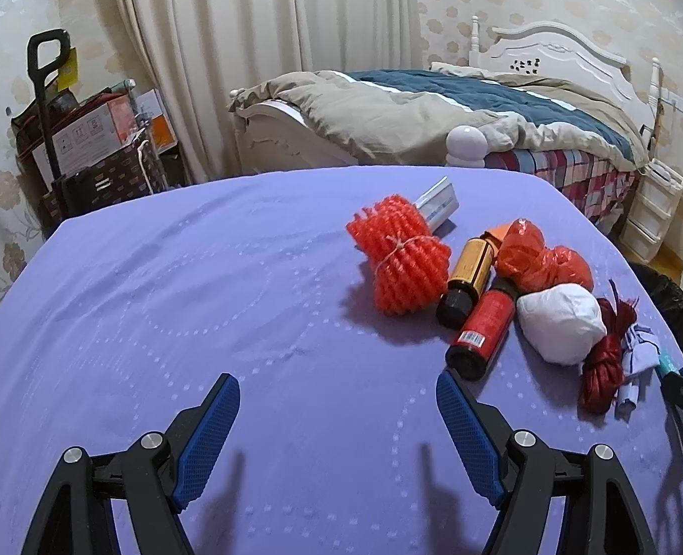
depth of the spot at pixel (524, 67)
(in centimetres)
157.6 cm

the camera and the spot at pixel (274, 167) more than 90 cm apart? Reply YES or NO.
YES

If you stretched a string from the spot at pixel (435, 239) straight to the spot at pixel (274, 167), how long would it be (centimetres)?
123.5 cm

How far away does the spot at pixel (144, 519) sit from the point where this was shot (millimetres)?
38 mm

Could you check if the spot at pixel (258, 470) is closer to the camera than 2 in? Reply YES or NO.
NO

